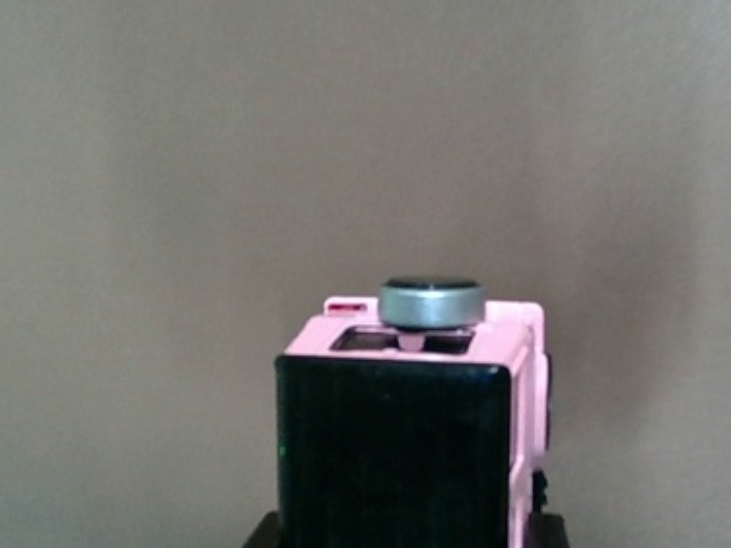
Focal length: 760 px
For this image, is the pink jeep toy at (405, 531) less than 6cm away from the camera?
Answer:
No
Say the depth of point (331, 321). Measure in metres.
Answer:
0.146m
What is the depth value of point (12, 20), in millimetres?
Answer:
218mm
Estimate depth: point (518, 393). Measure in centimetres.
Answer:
12.6cm
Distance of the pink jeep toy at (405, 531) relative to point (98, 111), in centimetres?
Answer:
14.6cm
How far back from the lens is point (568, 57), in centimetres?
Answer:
17.7cm
